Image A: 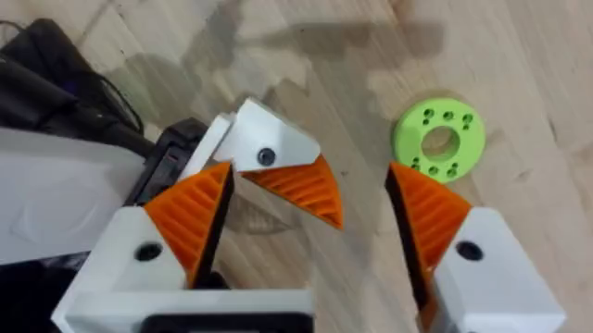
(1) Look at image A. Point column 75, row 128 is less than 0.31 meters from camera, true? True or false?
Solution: True
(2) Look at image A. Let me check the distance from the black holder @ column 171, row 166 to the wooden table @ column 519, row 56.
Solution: Around 0.33 meters
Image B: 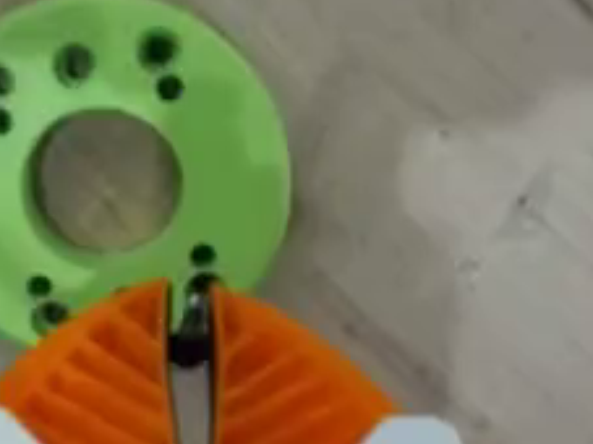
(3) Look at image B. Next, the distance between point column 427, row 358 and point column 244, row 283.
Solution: Around 0.06 meters
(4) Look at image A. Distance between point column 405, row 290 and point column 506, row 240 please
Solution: Around 0.34 meters
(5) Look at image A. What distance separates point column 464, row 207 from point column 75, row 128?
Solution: Around 0.20 meters
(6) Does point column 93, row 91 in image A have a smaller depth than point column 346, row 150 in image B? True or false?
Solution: False
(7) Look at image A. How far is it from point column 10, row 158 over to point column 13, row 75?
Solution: Around 0.08 meters
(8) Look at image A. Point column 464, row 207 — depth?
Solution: Around 0.14 meters
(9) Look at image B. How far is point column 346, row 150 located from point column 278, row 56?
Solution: Around 0.03 meters
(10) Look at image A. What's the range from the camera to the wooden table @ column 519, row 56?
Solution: Around 0.33 meters
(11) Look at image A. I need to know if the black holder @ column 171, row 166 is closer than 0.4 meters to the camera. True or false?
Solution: True
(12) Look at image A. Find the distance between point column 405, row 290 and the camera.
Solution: Around 0.42 meters
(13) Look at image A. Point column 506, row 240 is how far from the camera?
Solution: Around 0.12 meters
